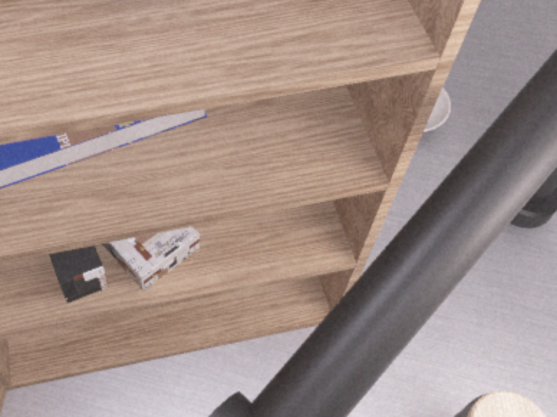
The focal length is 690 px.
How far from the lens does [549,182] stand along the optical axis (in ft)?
2.77

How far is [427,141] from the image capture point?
96.4cm

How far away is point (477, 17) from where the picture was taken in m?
1.10

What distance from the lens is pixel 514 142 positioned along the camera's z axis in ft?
1.43

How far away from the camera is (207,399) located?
2.478 feet

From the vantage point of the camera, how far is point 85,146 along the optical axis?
0.54m

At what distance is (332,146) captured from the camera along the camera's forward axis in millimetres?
575

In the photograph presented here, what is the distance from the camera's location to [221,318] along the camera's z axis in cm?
79.3
